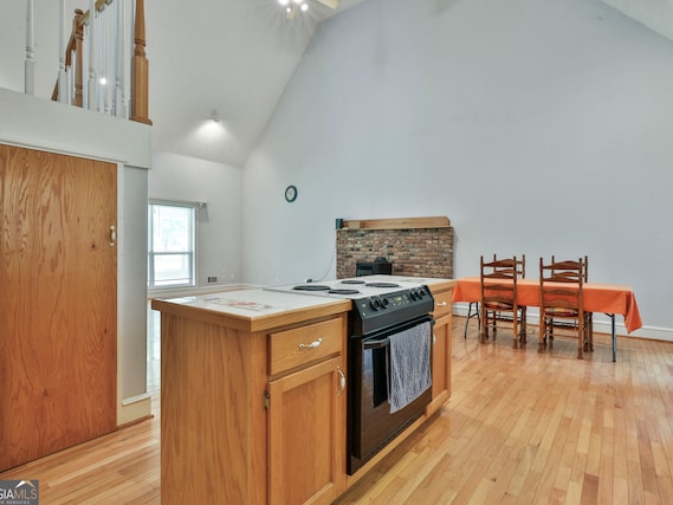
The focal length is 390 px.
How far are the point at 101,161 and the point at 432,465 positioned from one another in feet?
8.27

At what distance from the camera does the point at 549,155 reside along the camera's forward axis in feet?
17.5

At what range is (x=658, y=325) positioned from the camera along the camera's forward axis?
461 centimetres

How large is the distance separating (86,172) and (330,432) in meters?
1.97

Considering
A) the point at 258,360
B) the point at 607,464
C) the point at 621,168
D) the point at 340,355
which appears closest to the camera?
the point at 258,360

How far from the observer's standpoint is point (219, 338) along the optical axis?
1398mm

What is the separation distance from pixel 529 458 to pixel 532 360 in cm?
200

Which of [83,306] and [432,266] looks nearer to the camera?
[83,306]

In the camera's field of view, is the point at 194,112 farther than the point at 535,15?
Yes

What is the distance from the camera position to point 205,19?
6.51 metres

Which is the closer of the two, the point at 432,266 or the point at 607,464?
the point at 607,464

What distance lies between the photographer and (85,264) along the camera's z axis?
2.27 metres

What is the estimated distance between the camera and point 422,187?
6586 mm

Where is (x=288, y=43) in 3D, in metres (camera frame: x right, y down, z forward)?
(-0.97, -4.21, 7.88)

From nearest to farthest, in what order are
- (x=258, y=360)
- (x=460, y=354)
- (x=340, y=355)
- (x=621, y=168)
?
(x=258, y=360)
(x=340, y=355)
(x=460, y=354)
(x=621, y=168)

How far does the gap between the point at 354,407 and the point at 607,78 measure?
544 centimetres

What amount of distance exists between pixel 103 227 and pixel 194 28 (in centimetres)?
556

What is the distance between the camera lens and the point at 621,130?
481 cm

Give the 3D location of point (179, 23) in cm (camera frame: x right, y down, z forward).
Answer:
(-251, -367, 629)

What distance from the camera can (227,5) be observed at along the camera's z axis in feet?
21.4

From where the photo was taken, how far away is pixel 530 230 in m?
5.49

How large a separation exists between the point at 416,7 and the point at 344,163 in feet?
9.45

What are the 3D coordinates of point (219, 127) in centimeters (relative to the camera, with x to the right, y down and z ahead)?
(-249, -267, 836)
